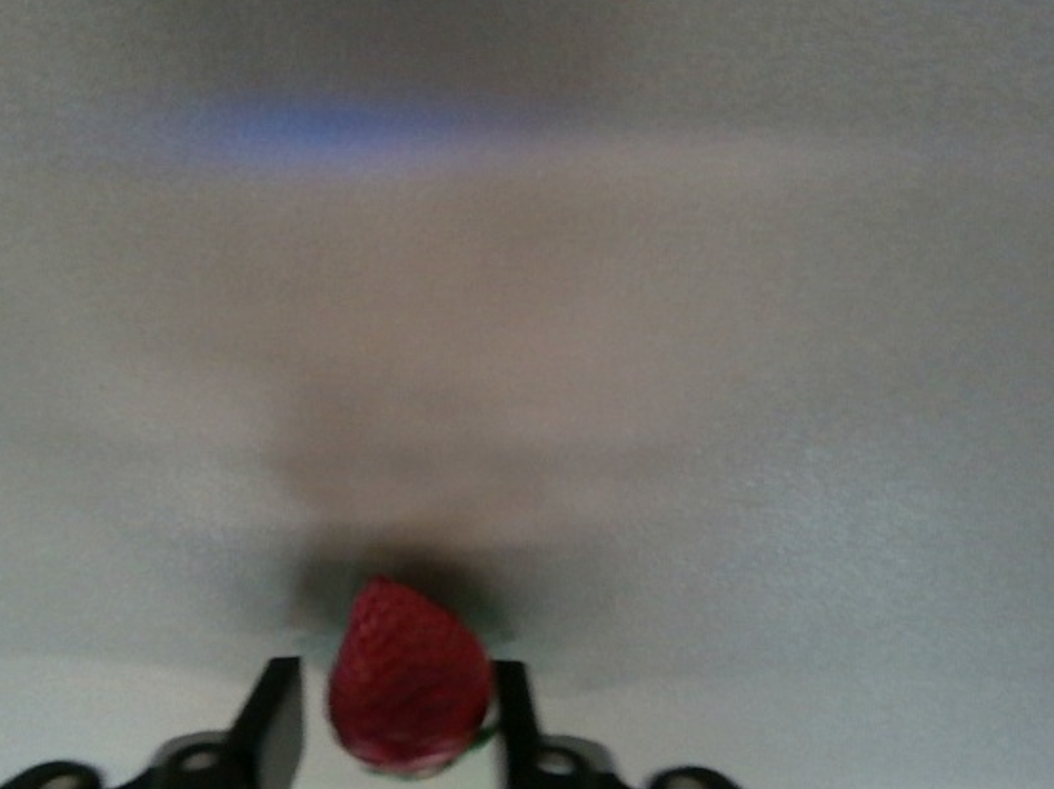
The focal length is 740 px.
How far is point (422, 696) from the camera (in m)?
0.128
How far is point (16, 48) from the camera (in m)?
0.079
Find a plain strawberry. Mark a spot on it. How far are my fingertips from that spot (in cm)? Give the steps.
Where the fingertips would meet: pixel (400, 702), depth: about 16.4 cm
Plain strawberry: pixel (408, 673), depth: about 12.8 cm
Ahead = object depth - fingertip depth = 12.8 - 16.4 = -3.6 cm
Right of the fingertips: about 0.4 cm
Down from the fingertips: about -1.8 cm
Distance = sqrt(ahead^2 + right^2 + down^2) = sqrt((-3.6)^2 + 0.4^2 + (-1.8)^2) = 4.0 cm
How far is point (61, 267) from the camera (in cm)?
9.7
